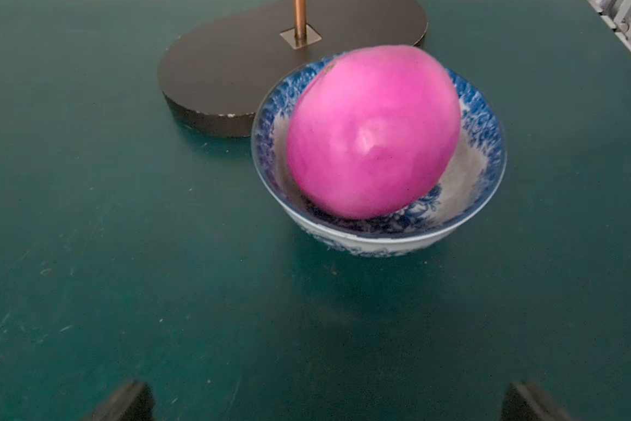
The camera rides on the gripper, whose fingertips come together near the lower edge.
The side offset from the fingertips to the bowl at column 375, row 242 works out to 2.3 cm to the right.
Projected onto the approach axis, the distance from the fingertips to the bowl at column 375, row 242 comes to 6.6 cm.
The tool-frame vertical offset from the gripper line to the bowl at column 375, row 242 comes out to 0.4 cm up.
